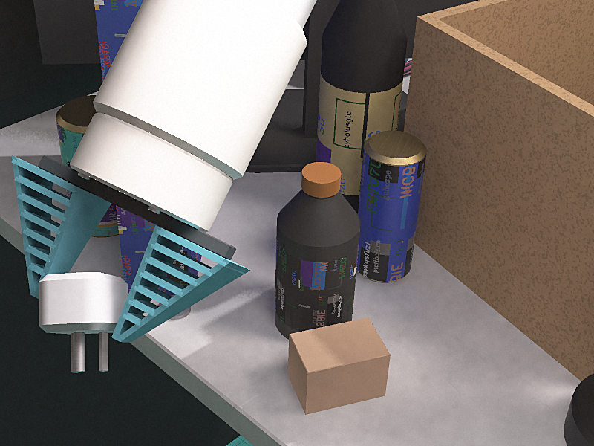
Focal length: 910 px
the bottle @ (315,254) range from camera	702 mm
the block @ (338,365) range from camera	680 mm
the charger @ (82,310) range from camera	368 mm
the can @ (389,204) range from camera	773 mm
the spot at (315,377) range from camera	679 mm
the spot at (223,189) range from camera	382 mm
